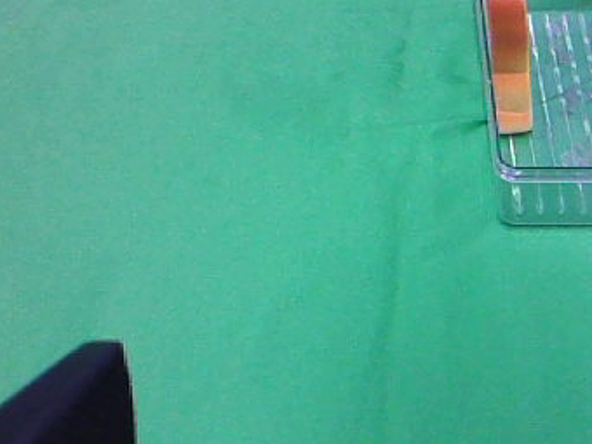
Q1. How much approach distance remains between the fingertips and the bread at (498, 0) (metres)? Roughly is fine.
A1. 0.32

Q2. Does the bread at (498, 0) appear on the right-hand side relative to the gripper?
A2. yes

